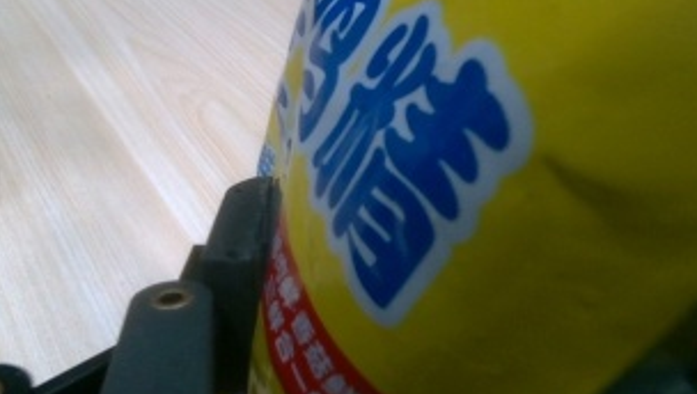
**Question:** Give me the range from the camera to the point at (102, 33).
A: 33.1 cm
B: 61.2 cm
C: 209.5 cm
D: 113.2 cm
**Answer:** A

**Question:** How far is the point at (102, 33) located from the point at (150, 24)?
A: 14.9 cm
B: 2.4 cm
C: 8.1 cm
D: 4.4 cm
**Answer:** D

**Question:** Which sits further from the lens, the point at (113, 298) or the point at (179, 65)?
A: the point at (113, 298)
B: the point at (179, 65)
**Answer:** B

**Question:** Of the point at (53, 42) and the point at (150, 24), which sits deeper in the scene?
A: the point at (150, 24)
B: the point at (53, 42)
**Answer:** A

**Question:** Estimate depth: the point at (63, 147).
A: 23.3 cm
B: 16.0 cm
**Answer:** A

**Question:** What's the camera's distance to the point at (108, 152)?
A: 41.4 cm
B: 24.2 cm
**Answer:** B

